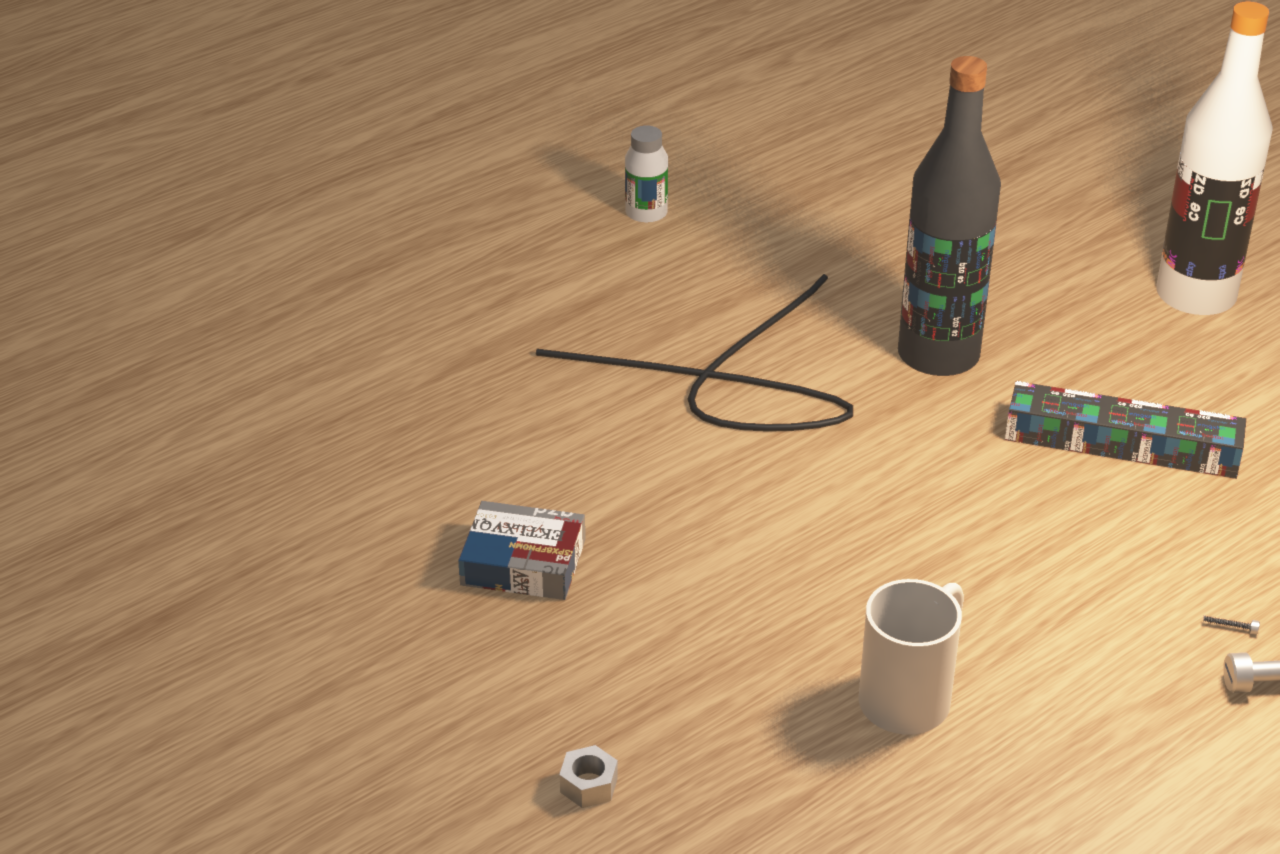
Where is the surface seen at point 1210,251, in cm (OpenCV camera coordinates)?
(52.4, -16.1, 205.1)

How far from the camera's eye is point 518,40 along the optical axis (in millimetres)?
2492

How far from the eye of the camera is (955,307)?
1978 mm

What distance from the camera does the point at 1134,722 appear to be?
5.581 feet

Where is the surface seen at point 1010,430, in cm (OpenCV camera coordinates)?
(32.3, 0.3, 194.8)

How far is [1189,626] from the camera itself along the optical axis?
1.780m

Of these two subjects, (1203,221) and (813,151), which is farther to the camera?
(813,151)

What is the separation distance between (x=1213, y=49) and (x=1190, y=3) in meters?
0.103

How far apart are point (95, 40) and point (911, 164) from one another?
0.923 m

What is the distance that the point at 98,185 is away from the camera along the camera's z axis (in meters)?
2.270

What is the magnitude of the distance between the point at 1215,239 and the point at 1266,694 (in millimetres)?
496

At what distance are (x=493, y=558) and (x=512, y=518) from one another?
0.163 ft

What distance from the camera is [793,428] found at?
6.444 ft

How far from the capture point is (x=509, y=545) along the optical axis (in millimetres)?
1812

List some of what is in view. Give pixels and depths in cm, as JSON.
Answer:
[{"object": "box", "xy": [1126, 429], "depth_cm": 191.5}, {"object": "bottle", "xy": [646, 176], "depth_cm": 218.3}]

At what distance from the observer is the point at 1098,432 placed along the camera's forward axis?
192.4 cm

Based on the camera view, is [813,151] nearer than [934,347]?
No

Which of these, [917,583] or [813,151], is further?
[813,151]
